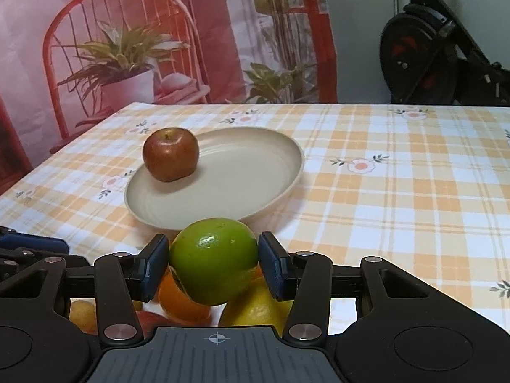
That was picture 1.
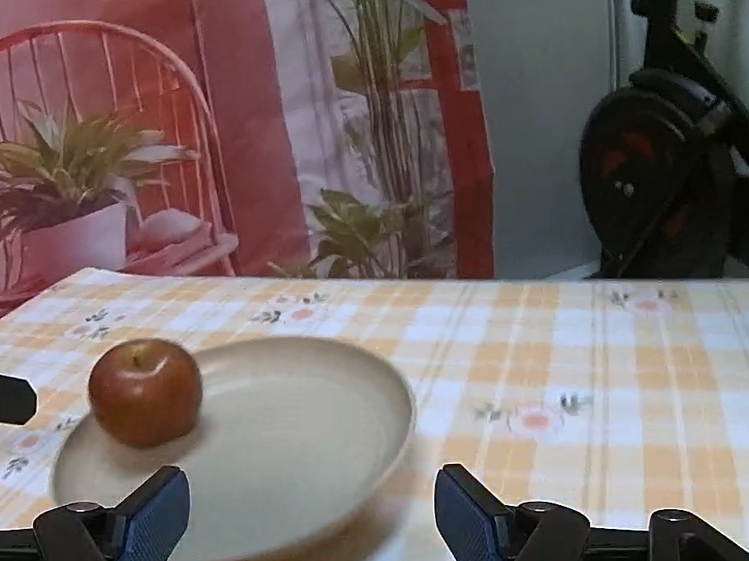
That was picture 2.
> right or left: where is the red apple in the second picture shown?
left
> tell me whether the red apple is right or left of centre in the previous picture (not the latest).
left
